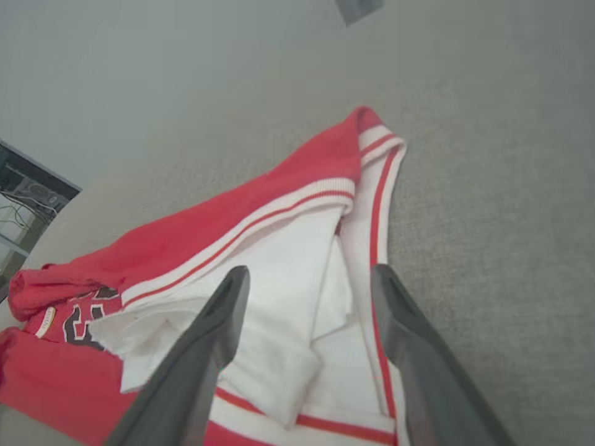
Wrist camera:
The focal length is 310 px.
[request] the depth at pixel 350,131? Tell me briefly.
[reply] Somewhere near 0.164 meters.
[request] What is the distance between the camera and pixel 517,77? Answer in a sentence.
[reply] It's roughly 0.148 meters from the lens.
[request] I'd like to know how much farther pixel 149,106 is than pixel 274,397 from where the camera is. Answer in a sentence.
[reply] Pixel 149,106 sits 0.661 meters further back.
[request] How far is pixel 337,240 from me, looking through this camera? Answer in a sentence.
[reply] I'd say 0.133 meters.
